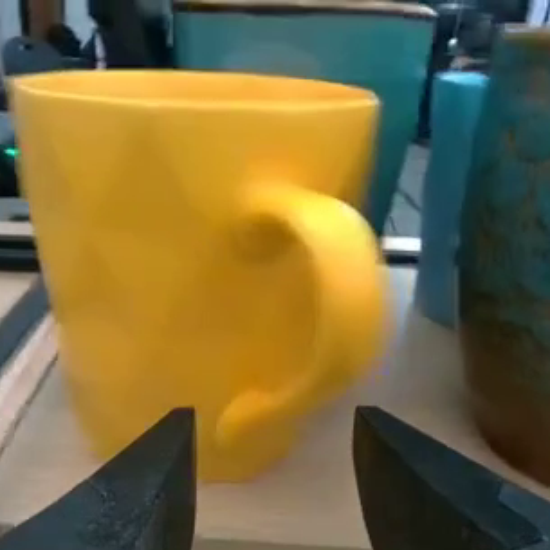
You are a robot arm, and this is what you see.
* **the mug at pixel (192, 170) range from camera:** 116 mm
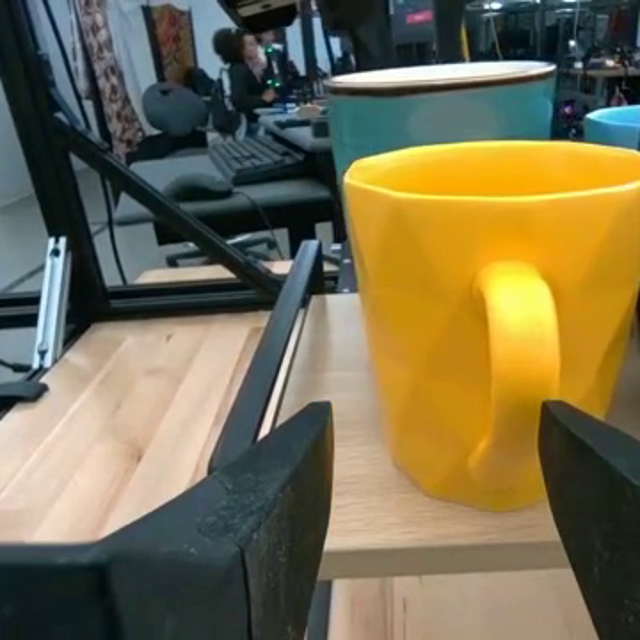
* **the light wooden board at pixel (402, 534) range from camera:** 170 mm
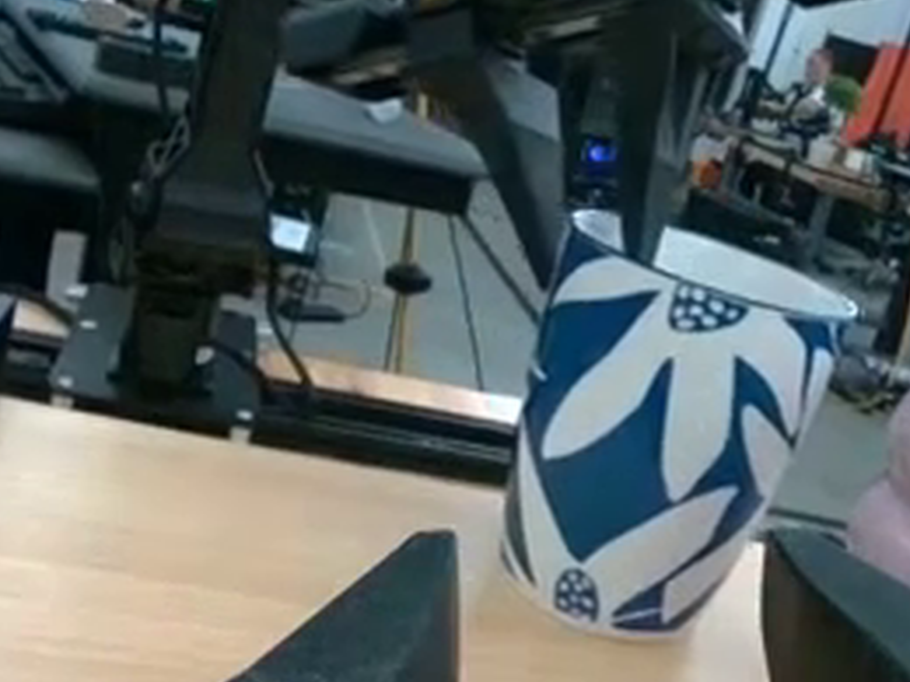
* **the white blue-rimmed mug at pixel (684, 358) range from camera:** 300 mm
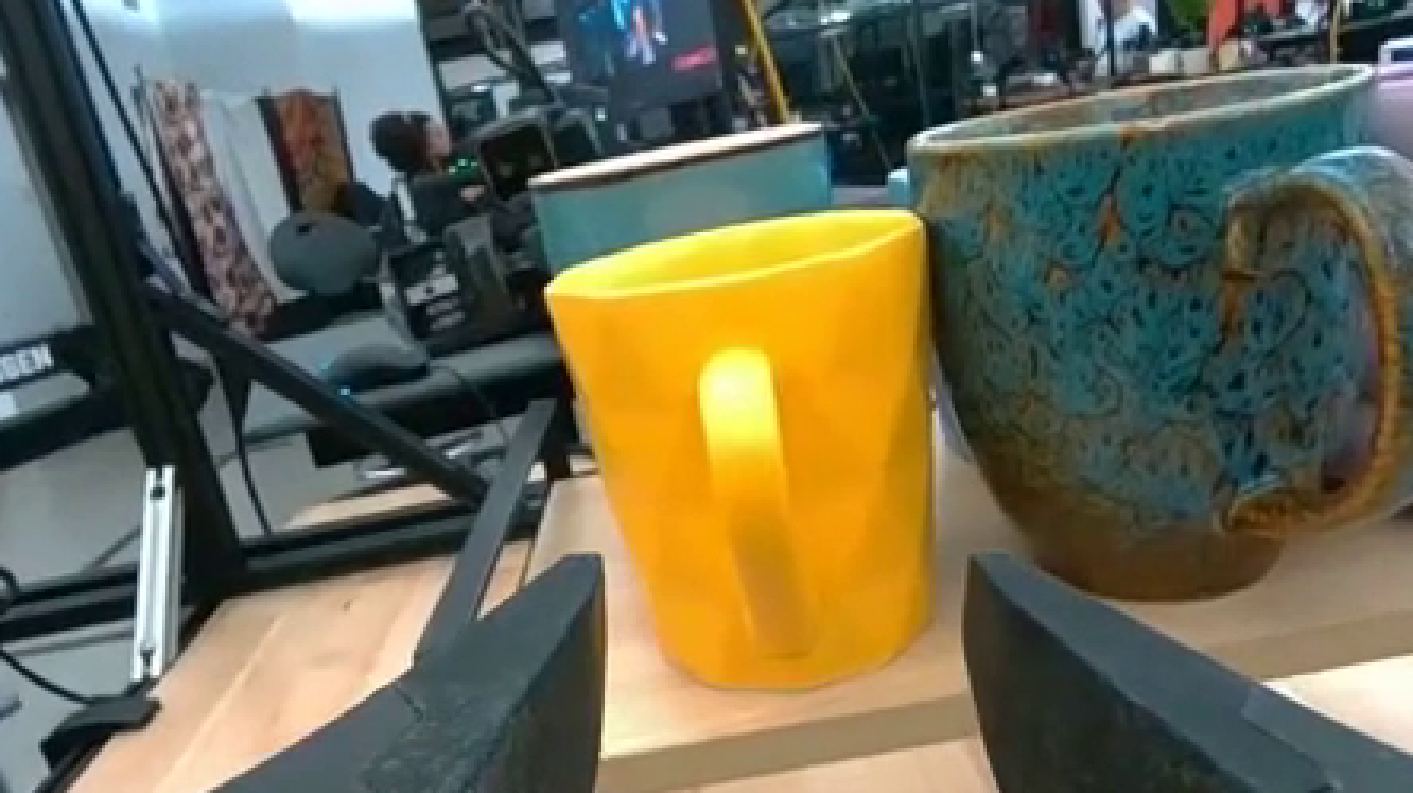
* **the light wooden board at pixel (1411, 584) range from camera:** 228 mm
